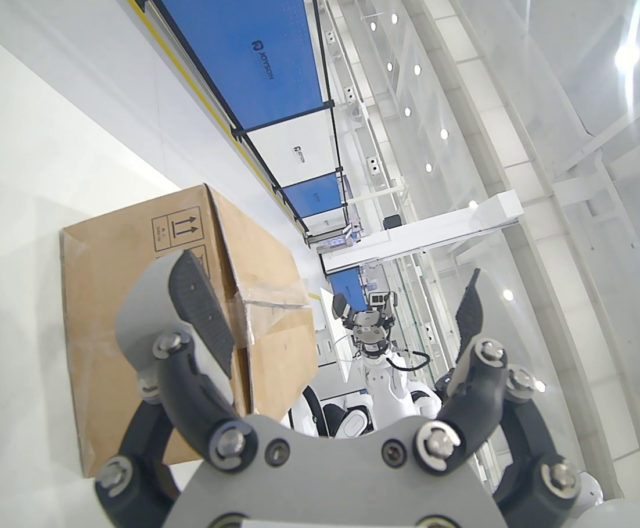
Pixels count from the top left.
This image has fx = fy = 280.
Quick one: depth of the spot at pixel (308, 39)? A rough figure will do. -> Around 88 inches
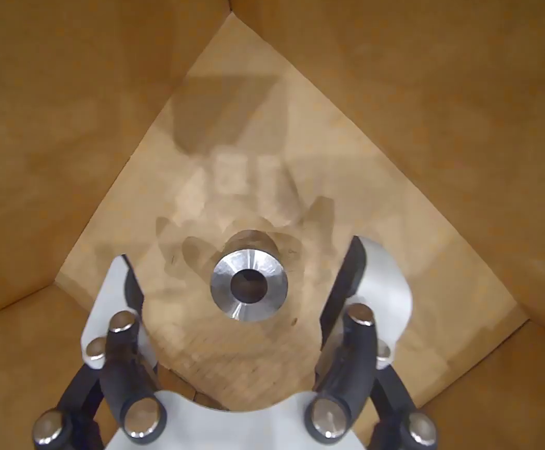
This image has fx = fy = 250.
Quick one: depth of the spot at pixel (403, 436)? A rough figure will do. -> Around 3 inches
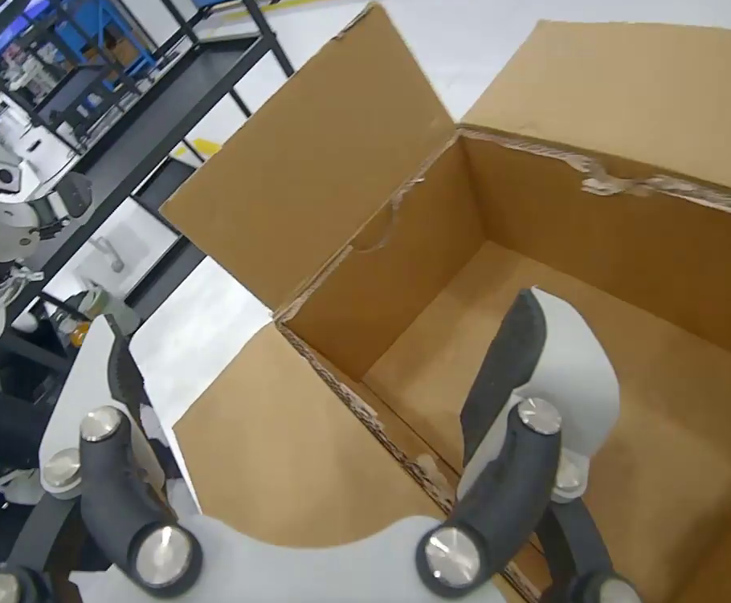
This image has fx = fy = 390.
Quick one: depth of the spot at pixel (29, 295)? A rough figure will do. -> Around 23 inches
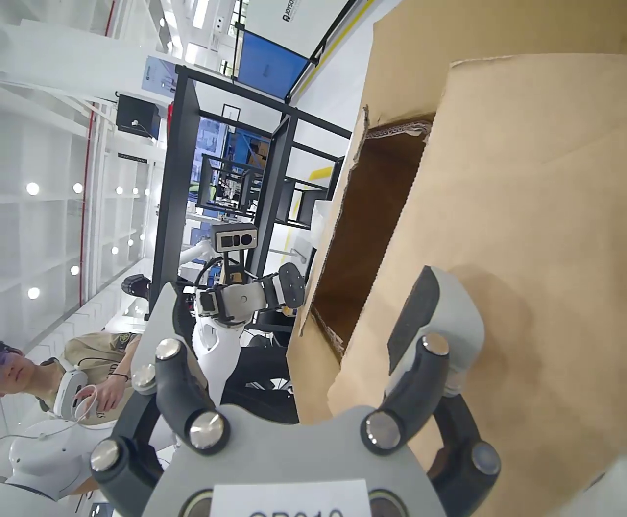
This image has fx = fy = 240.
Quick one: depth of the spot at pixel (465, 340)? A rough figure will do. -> Around 3 inches
